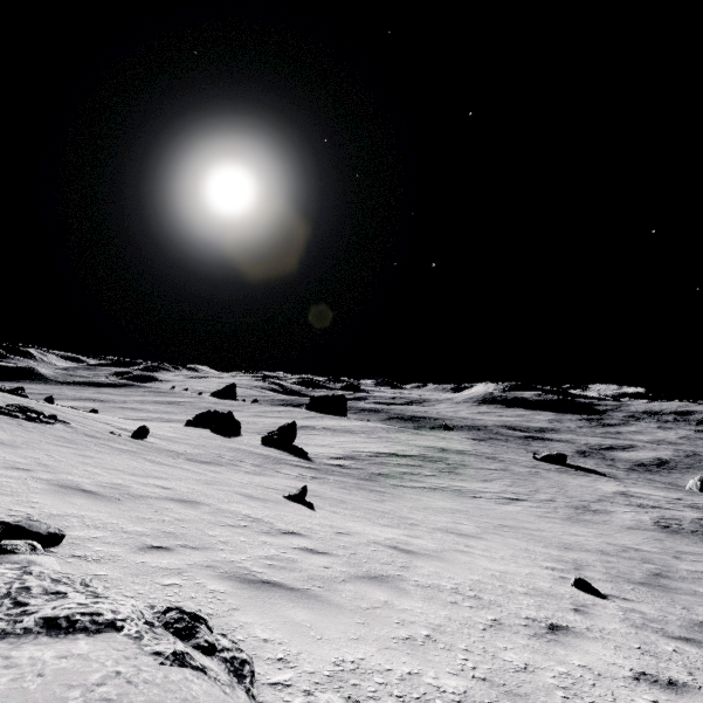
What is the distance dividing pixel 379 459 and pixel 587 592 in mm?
22347

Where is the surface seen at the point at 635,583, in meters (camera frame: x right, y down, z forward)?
(6.43, 5.30, 8.62)

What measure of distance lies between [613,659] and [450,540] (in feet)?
19.8

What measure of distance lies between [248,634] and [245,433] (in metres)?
38.8

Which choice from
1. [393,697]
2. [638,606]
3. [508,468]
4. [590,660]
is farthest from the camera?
[508,468]

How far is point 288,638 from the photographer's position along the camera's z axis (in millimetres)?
2835

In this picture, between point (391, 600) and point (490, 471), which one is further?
point (490, 471)

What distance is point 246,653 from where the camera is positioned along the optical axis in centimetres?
227

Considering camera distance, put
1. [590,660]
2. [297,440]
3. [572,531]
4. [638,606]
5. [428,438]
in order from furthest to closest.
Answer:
[428,438] → [297,440] → [572,531] → [638,606] → [590,660]

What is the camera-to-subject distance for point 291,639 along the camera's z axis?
283cm

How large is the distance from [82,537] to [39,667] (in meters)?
3.21

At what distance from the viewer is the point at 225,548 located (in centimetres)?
491

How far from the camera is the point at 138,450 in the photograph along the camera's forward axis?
13098 millimetres

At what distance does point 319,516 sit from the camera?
9.12 meters

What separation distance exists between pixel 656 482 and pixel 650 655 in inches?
1663

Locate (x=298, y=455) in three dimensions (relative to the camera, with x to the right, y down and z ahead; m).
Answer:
(-3.65, 7.30, 25.59)

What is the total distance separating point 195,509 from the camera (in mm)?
6740

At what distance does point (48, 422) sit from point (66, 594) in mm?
14659

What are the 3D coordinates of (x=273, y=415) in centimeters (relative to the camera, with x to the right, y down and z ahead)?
(-1609, 1357, 7590)

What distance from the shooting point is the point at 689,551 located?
1354 cm

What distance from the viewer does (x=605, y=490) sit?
26.1 meters

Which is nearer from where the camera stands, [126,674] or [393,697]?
[126,674]

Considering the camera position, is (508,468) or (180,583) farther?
(508,468)
